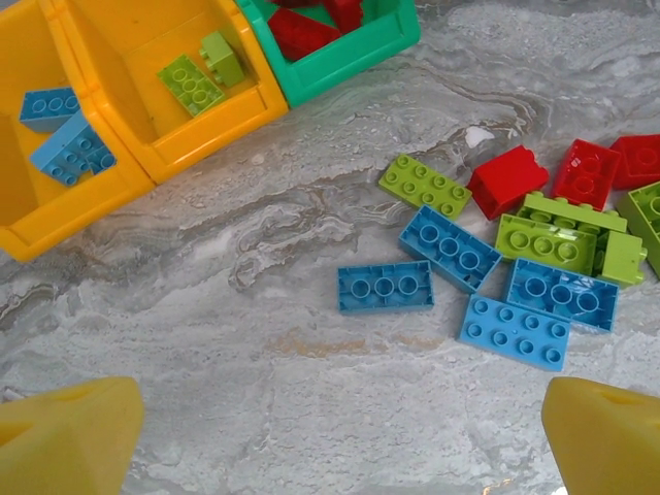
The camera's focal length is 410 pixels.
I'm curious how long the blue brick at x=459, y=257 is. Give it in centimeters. Roughly 6.4 centimeters.
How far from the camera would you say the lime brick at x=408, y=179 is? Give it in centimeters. I'd estimate 30.8 centimeters.
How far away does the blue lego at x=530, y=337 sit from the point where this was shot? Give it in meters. The depth is 0.255 meters.
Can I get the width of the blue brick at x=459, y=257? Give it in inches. 1.4 inches wide.
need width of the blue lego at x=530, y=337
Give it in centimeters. 3.2 centimeters
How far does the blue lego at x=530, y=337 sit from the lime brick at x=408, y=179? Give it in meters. Roughly 0.138 meters.
